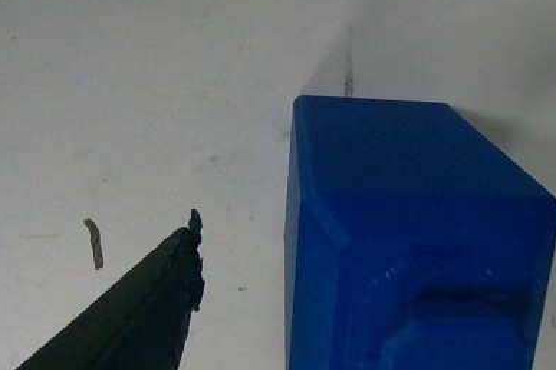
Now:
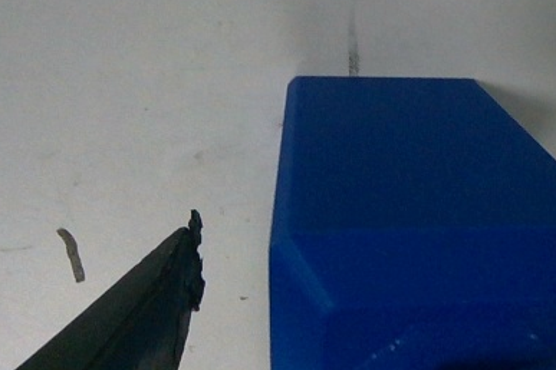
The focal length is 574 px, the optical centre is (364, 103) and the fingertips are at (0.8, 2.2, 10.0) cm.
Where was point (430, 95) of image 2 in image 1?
[412, 112]
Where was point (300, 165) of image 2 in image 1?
[316, 148]
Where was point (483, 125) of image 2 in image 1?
[456, 137]
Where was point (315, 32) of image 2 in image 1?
[318, 59]
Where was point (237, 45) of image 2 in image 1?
[253, 67]
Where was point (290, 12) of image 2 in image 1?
[299, 42]
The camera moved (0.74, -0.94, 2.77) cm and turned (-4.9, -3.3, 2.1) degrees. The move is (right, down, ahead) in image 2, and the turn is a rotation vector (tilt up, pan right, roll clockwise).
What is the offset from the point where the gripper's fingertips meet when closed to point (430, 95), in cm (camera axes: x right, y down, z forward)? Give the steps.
Same point in image 1: (412, 112)
Lens distortion: small
Corrected for the turn = (412, 112) rotated by (4.9, 3.3, -2.1) degrees = (445, 60)
Shift in y = 60 − 95 = -35 px
Pixels from centre = 60 − 103 = -43 px
Depth = (focal length × move down − pixels from centre × move ahead) / shift = (574 × (-0.94) − (-43) × 2.77) / (-35) = (-539.56 − (-119.11)) / (-35) = -420.45 / (-35) = 12.0 cm
Right of the camera = (x − centre x) × depth / focal length = (430 − 364) × 12.0 / 574 = 1.4 cm
Down from the camera = (y − centre y) × depth / focal length = (95 − 103) × 12.0 / 574 = -0.2 cm
From the fingertips = (right, down, depth) − fingertips = (1.4, -0.2, 12.0) − (0.8, 2.2, 10.0) = (0.6, -2.4, 2.0) cm
Between the fingers? no
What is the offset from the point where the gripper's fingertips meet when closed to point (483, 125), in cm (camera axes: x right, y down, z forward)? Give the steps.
Same point in image 1: (456, 137)
Lens distortion: small
Corrected for the turn = (456, 137) rotated by (4.9, 3.3, -2.1) degrees = (490, 84)
Shift in y = 84 − 125 = -41 px
Pixels from centre = 84 − 103 = -19 px
Depth = (focal length × move down − pixels from centre × move ahead) / shift = (574 × (-0.94) − (-19) × 2.77) / (-41) = (-539.56 − (-52.63)) / (-41) = -486.93 / (-41) = 11.9 cm
Right of the camera = (x − centre x) × depth / focal length = (483 − 364) × 11.9 / 574 = 2.5 cm
Down from the camera = (y − centre y) × depth / focal length = (125 − 103) × 11.9 / 574 = 0.5 cm
From the fingertips = (right, down, depth) − fingertips = (2.5, 0.5, 11.9) − (0.8, 2.2, 10.0) = (1.7, -1.7, 1.9) cm
Between the fingers? no
